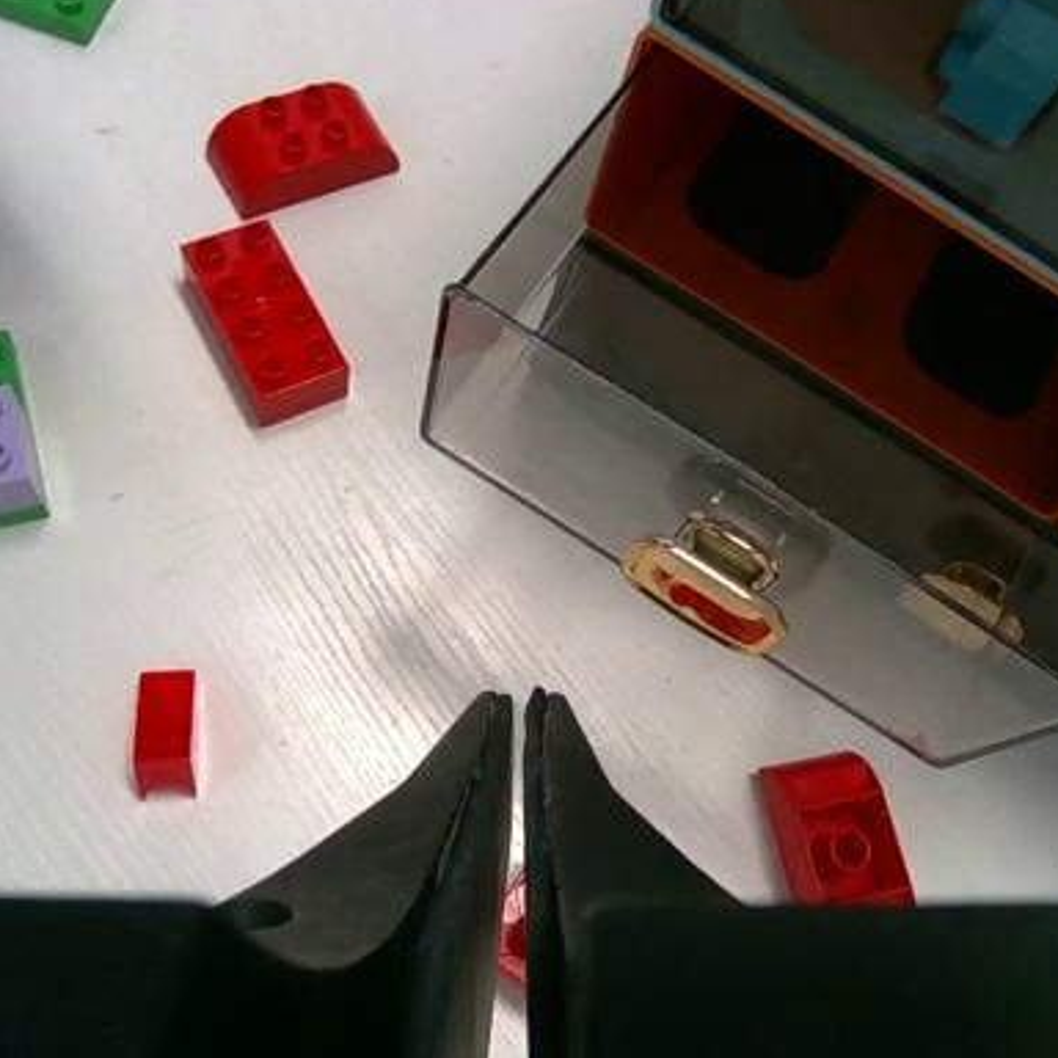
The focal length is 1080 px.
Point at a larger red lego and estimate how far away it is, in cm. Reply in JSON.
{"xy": [830, 822], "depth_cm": 34.1}
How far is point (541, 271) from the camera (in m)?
0.282
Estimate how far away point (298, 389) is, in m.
0.349
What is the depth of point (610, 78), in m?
0.445
